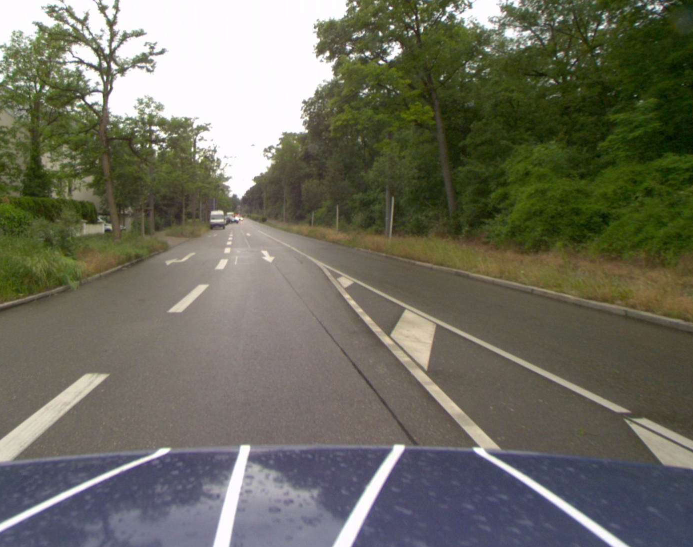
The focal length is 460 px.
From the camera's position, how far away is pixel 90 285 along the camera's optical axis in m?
10.3

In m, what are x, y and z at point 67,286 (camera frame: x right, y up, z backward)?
(-6.13, -0.34, -9.01)

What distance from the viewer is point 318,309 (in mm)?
8243

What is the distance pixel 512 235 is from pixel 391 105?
37.3 ft

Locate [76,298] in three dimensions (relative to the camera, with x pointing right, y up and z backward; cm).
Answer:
(-579, -59, -889)

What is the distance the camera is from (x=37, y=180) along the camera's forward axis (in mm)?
23682

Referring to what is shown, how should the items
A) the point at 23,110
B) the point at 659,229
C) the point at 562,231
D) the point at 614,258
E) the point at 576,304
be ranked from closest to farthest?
the point at 576,304 → the point at 659,229 → the point at 614,258 → the point at 562,231 → the point at 23,110

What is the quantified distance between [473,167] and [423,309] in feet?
59.7

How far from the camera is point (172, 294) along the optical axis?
9524 millimetres

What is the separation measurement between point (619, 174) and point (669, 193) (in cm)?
308

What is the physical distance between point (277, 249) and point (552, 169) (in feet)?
38.2

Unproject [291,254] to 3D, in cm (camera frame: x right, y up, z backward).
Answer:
(-241, 77, -1873)

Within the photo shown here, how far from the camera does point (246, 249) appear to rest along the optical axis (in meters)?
21.0

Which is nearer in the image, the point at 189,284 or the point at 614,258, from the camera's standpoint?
the point at 189,284

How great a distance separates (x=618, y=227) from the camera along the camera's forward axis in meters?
17.5

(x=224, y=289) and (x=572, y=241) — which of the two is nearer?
(x=224, y=289)

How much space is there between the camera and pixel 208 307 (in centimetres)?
815

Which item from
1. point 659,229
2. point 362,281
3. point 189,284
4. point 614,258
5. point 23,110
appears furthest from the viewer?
point 23,110

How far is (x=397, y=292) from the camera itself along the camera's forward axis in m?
10.4

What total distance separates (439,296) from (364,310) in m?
2.51

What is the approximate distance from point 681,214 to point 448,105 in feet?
78.2

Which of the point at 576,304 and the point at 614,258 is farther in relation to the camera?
the point at 614,258

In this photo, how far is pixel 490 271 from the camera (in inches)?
505
